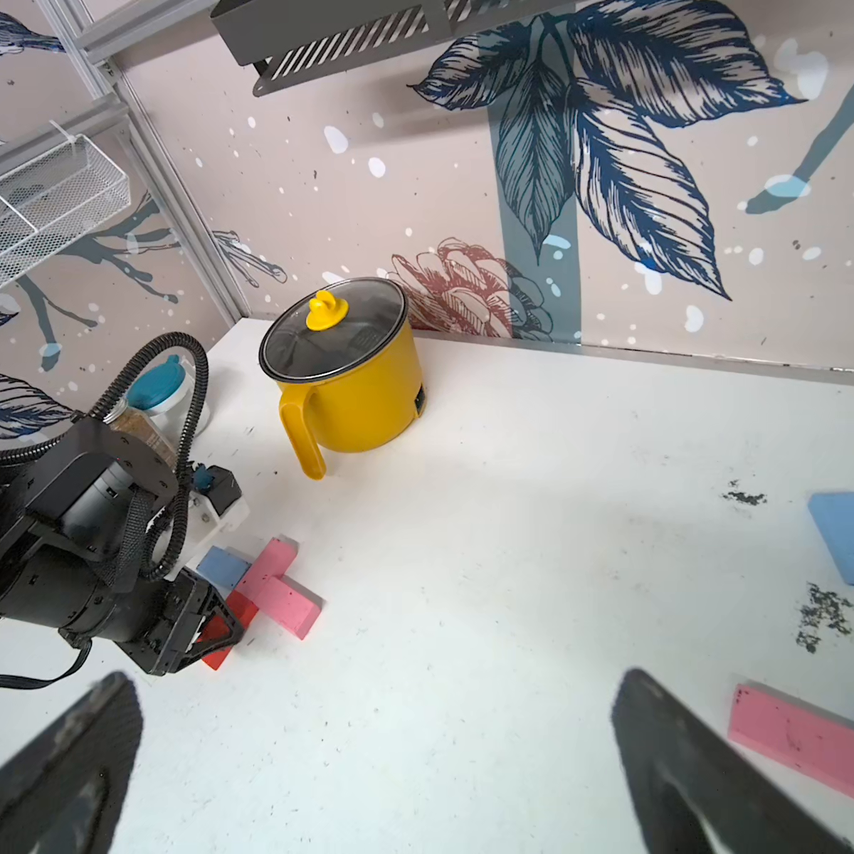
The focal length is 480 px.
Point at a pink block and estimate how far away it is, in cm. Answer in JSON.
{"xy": [780, 731], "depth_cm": 27.7}
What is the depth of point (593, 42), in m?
0.40
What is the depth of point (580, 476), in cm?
44.7
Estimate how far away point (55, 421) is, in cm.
73.5
